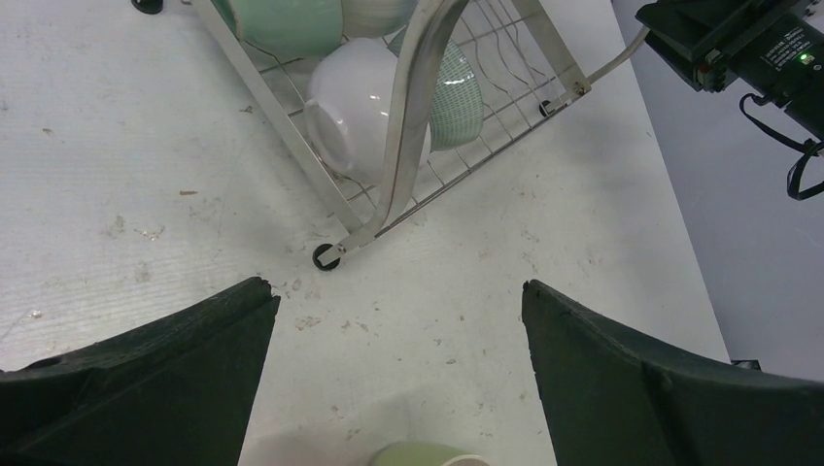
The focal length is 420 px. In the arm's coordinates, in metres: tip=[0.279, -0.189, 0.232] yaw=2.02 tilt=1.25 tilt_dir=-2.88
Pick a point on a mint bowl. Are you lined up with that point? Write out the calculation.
Mint bowl: pixel (457, 91)
Where the gripper would land if lowered straight down: (264, 331)
Offset right in the picture ≈ 0.099 m
Offset up in the picture ≈ 0.180 m
Picture right, in the arm's axes = (cos(yaw), sin(yaw)) = (cos(2.02), sin(2.02)) = (-0.434, 0.901)
Picture up, in the arm's axes = (-sin(yaw), cos(yaw)) = (-0.901, -0.434)
Move = offset right * picture right + offset up * picture up = 0.099 * (-0.434, 0.901) + 0.180 * (-0.901, -0.434) = (-0.205, 0.011) m
New position = tip + move = (0.279, -0.189) + (-0.205, 0.011) = (0.074, -0.178) m
Length of the move = sqrt((-0.205)^2 + 0.011^2) = 0.205 m
Lined up (within 0.02 m)? 0.205 >= 0.02, so no
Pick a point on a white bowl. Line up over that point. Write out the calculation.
White bowl: pixel (356, 121)
Where the gripper would land if lowered straight down: (264, 331)
Offset right in the picture ≈ 0.020 m
Offset up in the picture ≈ 0.131 m
Picture right, in the arm's axes = (cos(yaw), sin(yaw)) = (cos(2.02), sin(2.02)) = (-0.434, 0.901)
Picture up, in the arm's axes = (-sin(yaw), cos(yaw)) = (-0.901, -0.434)
Move = offset right * picture right + offset up * picture up = 0.020 * (-0.434, 0.901) + 0.131 * (-0.901, -0.434) = (-0.127, -0.039) m
New position = tip + move = (0.279, -0.189) + (-0.127, -0.039) = (0.152, -0.228) m
Length of the move = sqrt((-0.127)^2 + (-0.039)^2) = 0.133 m
Lined up before moving (within 0.02 m)? 0.133 >= 0.02, so no
